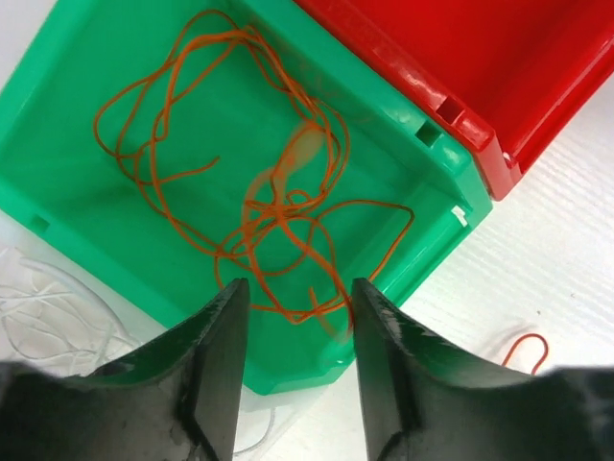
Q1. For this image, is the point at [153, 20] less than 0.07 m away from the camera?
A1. Nope.

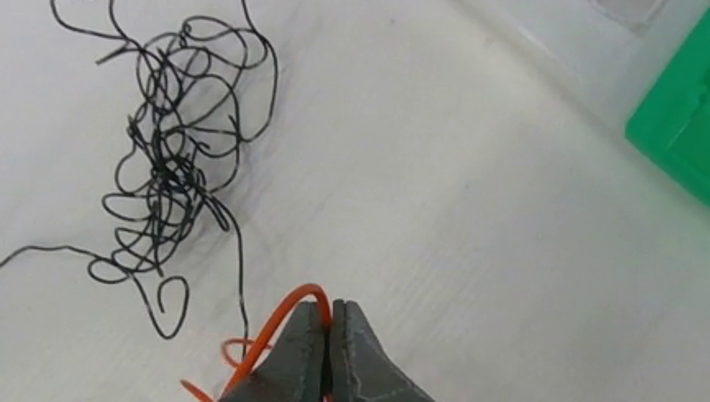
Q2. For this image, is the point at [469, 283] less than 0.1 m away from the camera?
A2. Nope.

